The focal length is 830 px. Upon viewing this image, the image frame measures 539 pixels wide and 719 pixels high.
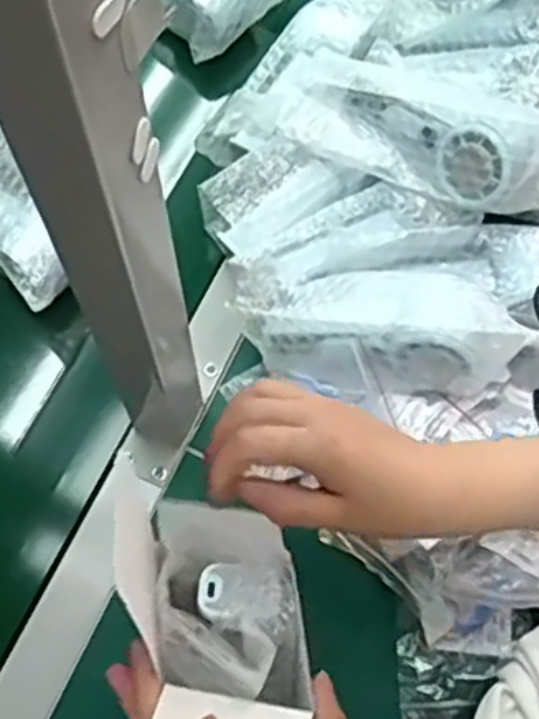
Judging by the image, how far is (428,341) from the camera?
51.7 cm

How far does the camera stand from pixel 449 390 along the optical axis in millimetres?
551

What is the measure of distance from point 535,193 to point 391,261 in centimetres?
11.6

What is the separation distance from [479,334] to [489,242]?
0.367ft

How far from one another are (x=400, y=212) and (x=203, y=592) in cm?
32.3

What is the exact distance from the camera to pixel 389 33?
0.678 m

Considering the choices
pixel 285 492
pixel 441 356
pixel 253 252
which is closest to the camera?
pixel 285 492

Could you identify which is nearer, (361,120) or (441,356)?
(441,356)

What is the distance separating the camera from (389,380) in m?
0.556

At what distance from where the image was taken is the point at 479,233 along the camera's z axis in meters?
0.584

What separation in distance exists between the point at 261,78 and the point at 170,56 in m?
0.163

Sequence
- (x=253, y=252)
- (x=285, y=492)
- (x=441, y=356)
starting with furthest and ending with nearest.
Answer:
(x=253, y=252)
(x=441, y=356)
(x=285, y=492)

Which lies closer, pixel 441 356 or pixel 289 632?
pixel 289 632

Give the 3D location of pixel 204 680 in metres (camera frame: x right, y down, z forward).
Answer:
(-0.029, 0.145, 0.383)

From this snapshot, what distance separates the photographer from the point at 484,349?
50.1 cm

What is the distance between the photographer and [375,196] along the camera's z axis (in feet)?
1.948

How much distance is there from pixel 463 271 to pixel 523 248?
0.045 m

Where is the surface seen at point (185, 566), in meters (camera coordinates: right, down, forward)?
(-0.042, 0.103, 0.419)

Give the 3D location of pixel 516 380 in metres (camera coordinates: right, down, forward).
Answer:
(0.175, 0.015, 0.586)

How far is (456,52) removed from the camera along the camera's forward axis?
64.8 cm

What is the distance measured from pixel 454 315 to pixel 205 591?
0.225 metres

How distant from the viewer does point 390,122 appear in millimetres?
600

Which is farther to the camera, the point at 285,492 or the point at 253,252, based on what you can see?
the point at 253,252
